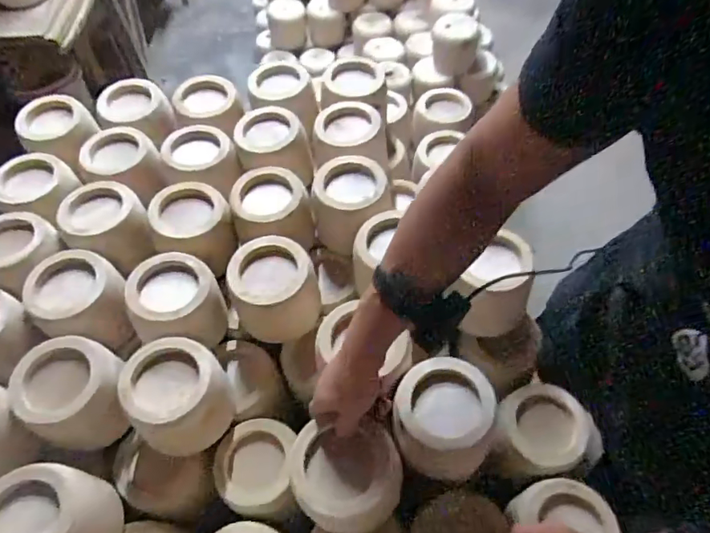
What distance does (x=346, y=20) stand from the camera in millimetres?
1714

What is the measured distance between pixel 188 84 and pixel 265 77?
145 mm

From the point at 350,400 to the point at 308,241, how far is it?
14.66 inches

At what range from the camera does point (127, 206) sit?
0.823 meters

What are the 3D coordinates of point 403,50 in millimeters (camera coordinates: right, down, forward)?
(143, -642, 1540)

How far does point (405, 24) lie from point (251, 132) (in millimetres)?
890

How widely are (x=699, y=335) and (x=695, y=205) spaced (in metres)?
0.148

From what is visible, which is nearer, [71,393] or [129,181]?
[71,393]

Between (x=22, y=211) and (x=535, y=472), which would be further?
(x=22, y=211)

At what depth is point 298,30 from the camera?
1.755m

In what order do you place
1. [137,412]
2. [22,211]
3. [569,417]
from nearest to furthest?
[137,412] < [569,417] < [22,211]

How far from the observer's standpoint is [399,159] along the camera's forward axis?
40.27 inches

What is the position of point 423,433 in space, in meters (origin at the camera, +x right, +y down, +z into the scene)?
(0.083, 0.203, 0.632)

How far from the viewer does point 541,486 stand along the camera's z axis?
717mm

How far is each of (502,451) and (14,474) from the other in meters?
0.615

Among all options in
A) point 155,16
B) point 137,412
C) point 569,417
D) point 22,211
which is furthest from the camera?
point 155,16

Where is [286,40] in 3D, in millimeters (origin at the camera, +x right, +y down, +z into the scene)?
(-237, -775, 1780)

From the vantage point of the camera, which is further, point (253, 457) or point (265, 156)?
point (265, 156)

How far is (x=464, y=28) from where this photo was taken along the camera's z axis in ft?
4.641

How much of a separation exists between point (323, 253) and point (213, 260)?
7.53 inches

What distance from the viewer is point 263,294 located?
746 millimetres

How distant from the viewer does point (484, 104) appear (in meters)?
1.603

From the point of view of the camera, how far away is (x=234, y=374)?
0.825 metres
